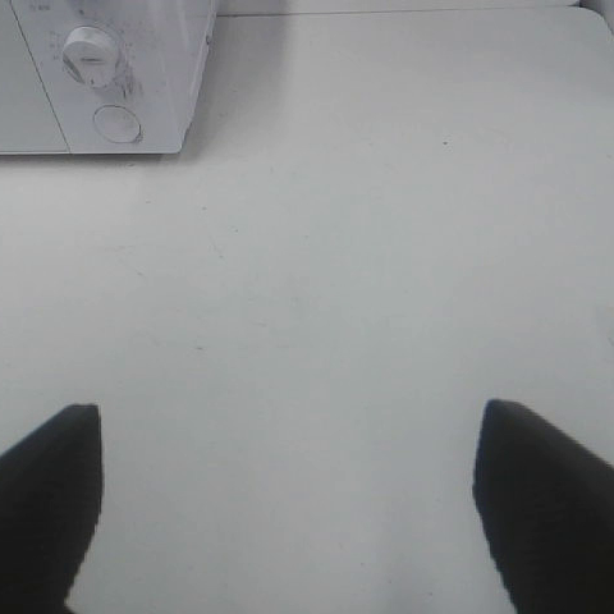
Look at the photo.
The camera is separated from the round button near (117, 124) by 20 inches.
